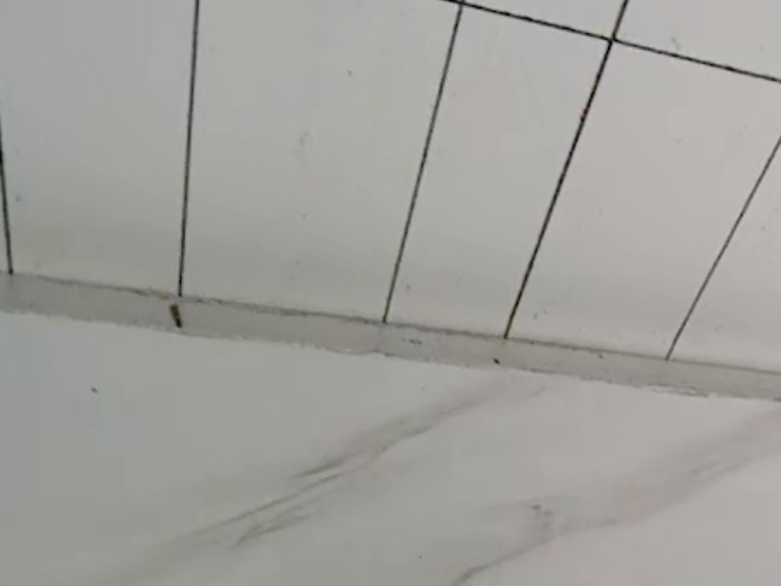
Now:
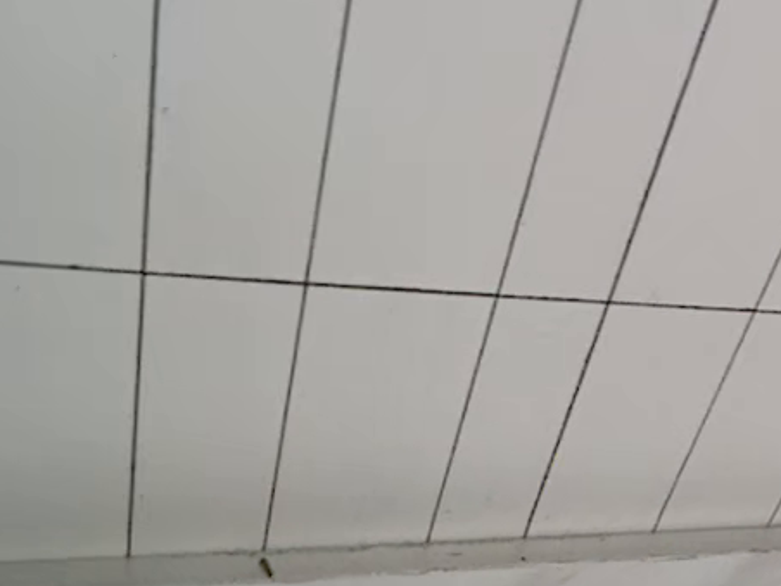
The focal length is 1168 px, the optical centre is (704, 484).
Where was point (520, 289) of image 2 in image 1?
[494, 0]
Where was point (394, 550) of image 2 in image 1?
[333, 325]
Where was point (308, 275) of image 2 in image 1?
out of view
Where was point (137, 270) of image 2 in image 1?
out of view
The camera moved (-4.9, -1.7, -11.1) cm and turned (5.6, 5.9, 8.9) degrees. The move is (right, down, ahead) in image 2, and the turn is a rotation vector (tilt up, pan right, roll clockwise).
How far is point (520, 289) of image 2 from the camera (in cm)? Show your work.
In image 1: (494, 0)
Lens distortion: small, but non-square pixels can throw off triangulation
Depth: about 49.1 cm
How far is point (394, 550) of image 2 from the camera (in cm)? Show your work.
In image 1: (333, 325)
Lens distortion: small, but non-square pixels can throw off triangulation
Depth: about 55.6 cm
